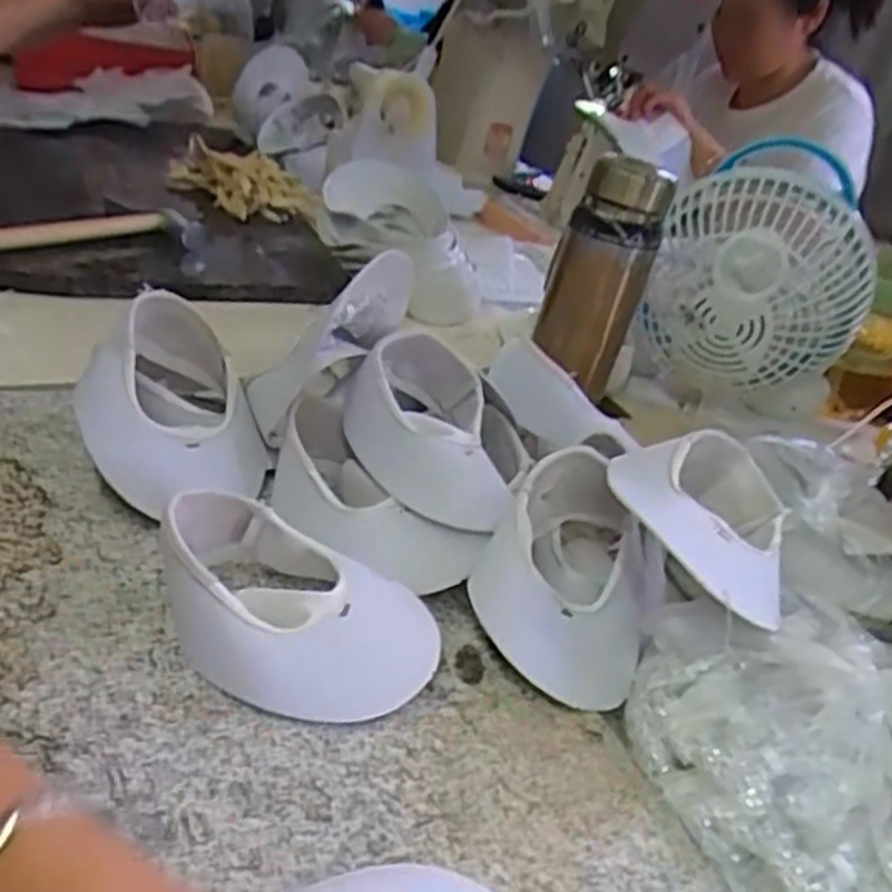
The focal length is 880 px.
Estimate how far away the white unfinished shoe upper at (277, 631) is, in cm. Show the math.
Edge pixels: (161, 521), (432, 680)
Physical size ≈ 16.4 cm
Size in the image = sqrt((432 - 161)^2 + (680 - 521)^2) = 314 px
Distance = focal length * physical size / size in the image = 880 * 16.4 / 314 = 46.0 cm
